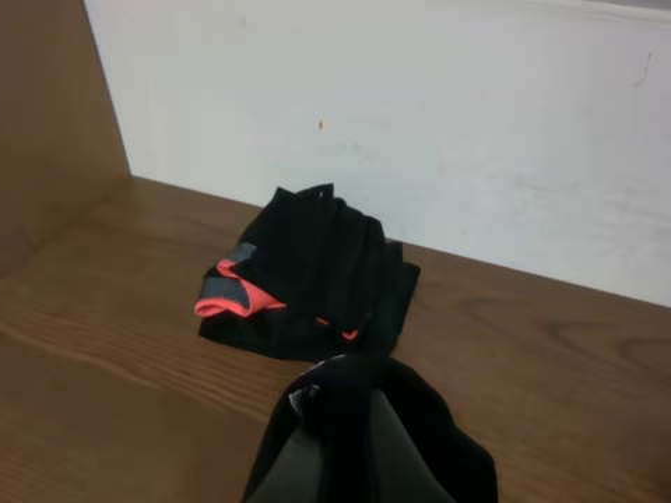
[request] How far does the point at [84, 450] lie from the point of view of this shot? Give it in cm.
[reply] 44.8 centimeters
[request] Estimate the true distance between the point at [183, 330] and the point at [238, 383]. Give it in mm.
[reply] 107 millimeters
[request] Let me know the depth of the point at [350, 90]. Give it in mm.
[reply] 592 millimeters
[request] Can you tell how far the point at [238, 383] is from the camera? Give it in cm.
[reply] 51.4 centimeters
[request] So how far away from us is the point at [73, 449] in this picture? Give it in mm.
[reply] 449 millimeters
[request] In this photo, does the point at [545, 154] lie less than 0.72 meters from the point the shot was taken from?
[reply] yes
